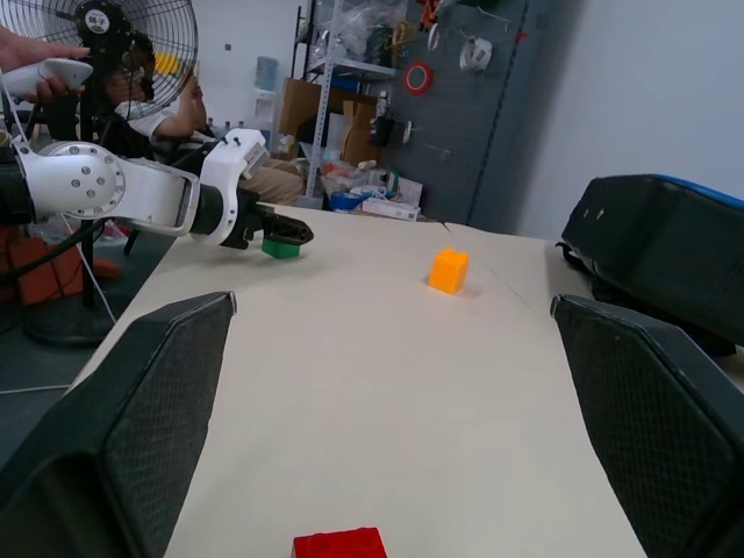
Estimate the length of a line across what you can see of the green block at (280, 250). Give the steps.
True span: about 4.1 cm
Endpoints: (263, 247), (298, 254)
Apparent span = sqrt((298 - 263)^2 + (254 - 247)^2) = 36 px
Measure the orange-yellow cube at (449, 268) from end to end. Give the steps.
True span: about 4.7 cm
Endpoints: (442, 290), (455, 251)
Apparent span = sqrt((455 - 442)^2 + (290 - 251)^2) = 41 px
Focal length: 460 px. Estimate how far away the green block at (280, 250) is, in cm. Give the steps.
Depth = focal length * true span / apparent span = 460 * 4.1 / 36 = 52.4 cm
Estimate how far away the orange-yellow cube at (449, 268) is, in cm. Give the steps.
Depth = focal length * true span / apparent span = 460 * 4.7 / 41 = 52.7 cm
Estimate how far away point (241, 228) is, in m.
0.471
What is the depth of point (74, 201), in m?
0.346
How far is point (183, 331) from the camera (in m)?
0.074
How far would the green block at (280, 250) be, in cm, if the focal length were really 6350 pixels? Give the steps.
Depth = focal length * true span / apparent span = 6350 * 4.1 / 36 = 723.2 cm
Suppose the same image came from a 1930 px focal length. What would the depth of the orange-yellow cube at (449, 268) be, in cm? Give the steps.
Depth = focal length * true span / apparent span = 1930 * 4.7 / 41 = 221.2 cm
